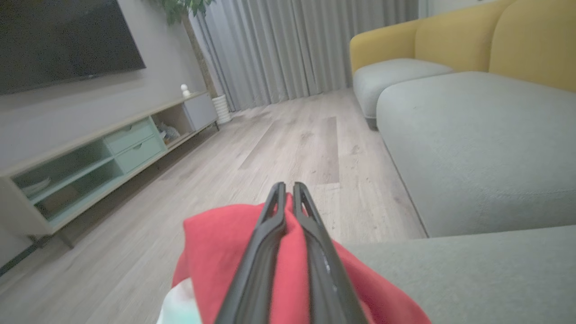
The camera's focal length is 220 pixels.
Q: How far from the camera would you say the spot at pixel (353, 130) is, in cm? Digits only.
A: 173
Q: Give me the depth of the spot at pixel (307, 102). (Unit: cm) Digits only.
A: 298
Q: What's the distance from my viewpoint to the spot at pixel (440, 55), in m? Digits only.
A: 1.62
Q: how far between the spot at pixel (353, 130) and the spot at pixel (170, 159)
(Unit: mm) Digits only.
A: 1779
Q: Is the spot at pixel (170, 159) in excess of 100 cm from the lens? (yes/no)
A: yes
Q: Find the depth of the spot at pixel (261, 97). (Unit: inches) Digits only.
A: 137
